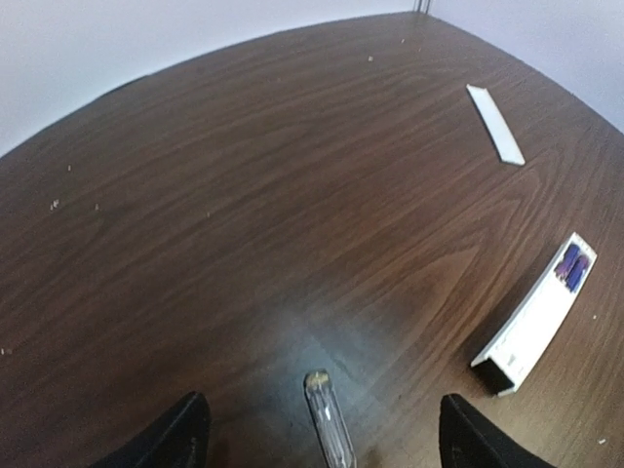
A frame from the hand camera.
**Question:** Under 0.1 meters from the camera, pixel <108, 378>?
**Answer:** nope

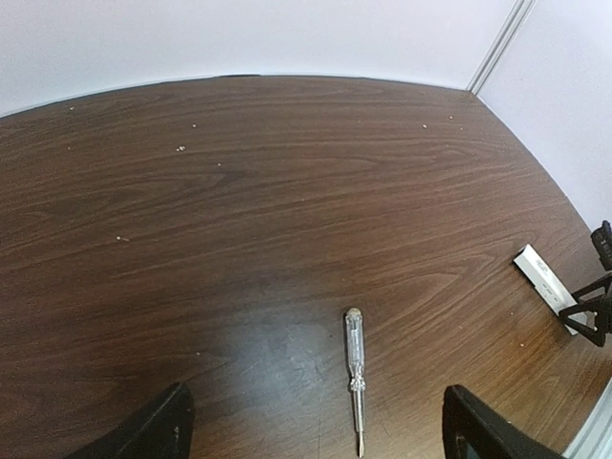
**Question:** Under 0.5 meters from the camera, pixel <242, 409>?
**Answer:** yep

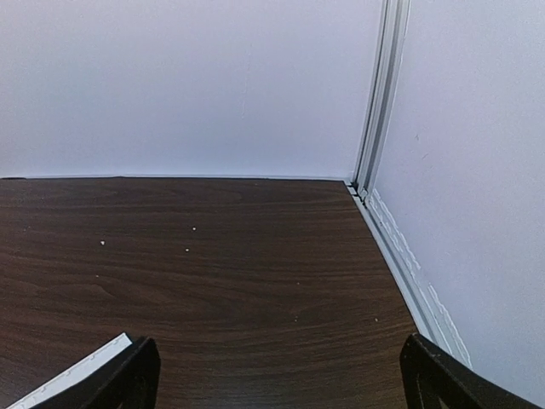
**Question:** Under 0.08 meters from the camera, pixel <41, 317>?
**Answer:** nope

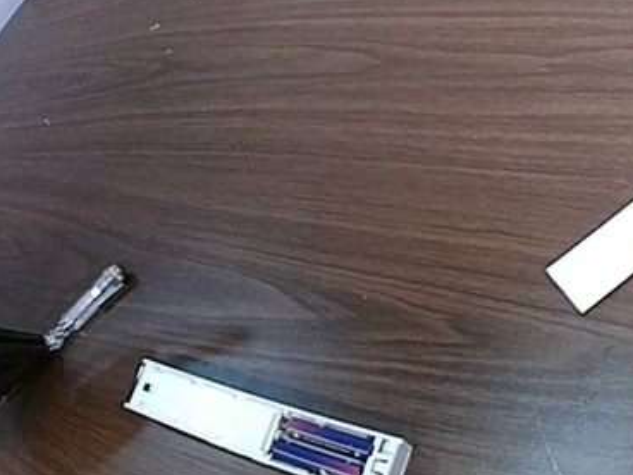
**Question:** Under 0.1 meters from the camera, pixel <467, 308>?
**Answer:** nope

